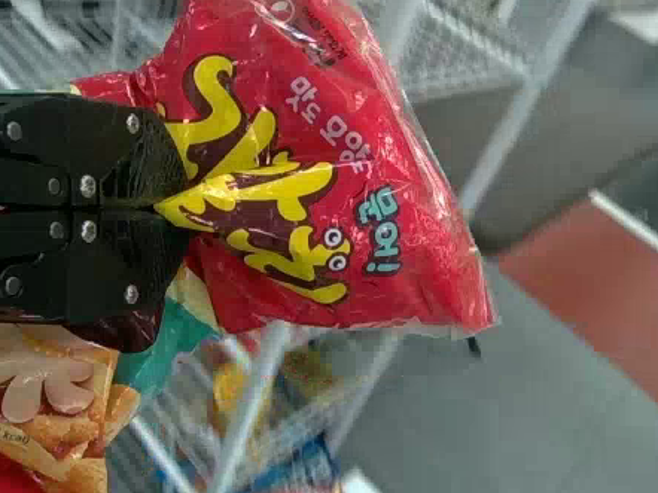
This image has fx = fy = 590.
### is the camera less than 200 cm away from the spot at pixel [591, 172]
Yes

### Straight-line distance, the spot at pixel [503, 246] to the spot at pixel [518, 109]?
Approx. 17.5 cm

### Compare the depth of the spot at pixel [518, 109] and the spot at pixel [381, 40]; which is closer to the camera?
The spot at pixel [381, 40]

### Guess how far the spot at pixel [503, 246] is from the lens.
Approx. 65.4 cm

